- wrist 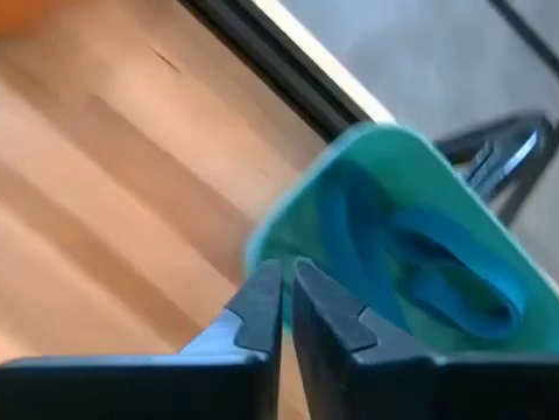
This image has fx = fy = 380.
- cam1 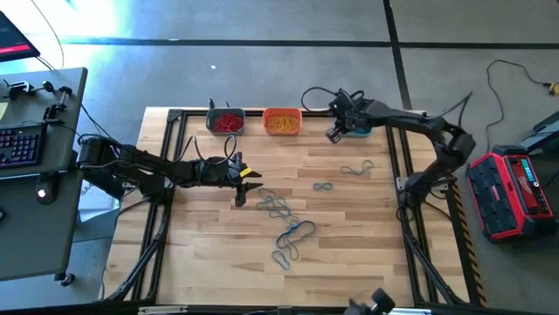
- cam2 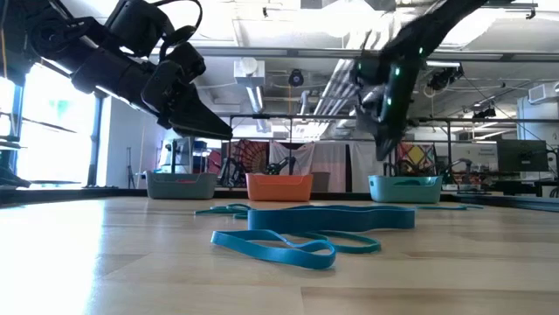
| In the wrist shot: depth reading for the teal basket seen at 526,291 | 19.2 centimeters |
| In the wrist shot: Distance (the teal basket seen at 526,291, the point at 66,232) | 22.7 centimeters |
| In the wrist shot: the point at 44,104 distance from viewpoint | 18.1 centimeters |
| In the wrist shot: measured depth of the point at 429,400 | 3.9 centimeters |
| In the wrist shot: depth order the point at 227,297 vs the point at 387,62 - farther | the point at 387,62 |
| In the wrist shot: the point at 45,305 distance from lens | 17.3 centimeters |
